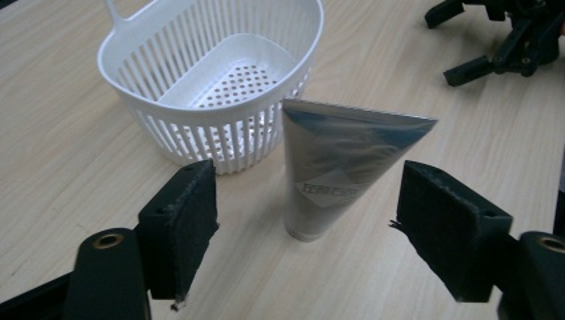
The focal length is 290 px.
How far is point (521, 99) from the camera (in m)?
0.318
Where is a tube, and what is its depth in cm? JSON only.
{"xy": [345, 143], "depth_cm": 12.3}
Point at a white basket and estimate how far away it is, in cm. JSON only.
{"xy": [204, 60], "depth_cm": 27.2}
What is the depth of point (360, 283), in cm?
21.8
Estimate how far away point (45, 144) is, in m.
0.253
